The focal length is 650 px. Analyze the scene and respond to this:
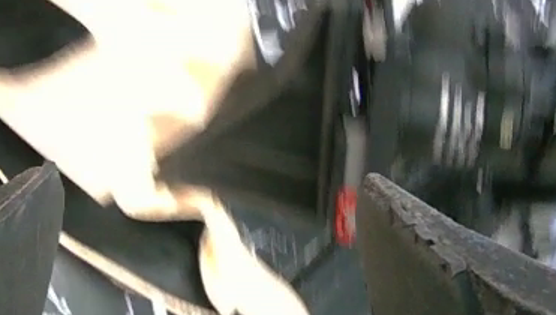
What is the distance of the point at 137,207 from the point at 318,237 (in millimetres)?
126

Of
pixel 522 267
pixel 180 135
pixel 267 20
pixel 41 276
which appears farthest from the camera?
pixel 267 20

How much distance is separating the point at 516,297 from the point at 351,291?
0.314m

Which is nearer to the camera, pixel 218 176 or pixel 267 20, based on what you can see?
pixel 218 176

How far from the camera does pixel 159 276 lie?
29.6cm

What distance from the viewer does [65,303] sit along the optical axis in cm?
27.8

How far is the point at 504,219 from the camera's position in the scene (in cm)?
45.5

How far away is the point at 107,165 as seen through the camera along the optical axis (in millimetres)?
245

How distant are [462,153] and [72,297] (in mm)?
173

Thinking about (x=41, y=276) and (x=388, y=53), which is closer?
(x=41, y=276)

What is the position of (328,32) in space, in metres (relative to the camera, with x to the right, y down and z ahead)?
(0.018, -0.046, 0.240)

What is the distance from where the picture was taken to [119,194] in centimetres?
27.0

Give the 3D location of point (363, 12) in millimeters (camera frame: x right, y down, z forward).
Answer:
(30, -52, 235)

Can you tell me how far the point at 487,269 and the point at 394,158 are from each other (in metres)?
0.158

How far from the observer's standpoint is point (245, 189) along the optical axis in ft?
0.942

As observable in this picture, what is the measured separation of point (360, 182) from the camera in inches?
10.01

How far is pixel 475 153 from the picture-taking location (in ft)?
0.848

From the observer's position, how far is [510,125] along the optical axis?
0.250 m

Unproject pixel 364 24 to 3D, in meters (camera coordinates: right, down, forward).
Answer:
(0.031, -0.048, 0.236)

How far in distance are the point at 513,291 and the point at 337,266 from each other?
30.3 centimetres

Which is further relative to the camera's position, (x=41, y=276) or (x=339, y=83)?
(x=339, y=83)

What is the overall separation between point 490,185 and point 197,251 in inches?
9.31

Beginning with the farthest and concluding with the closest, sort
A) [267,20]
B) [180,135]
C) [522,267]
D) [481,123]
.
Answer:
[267,20], [180,135], [481,123], [522,267]
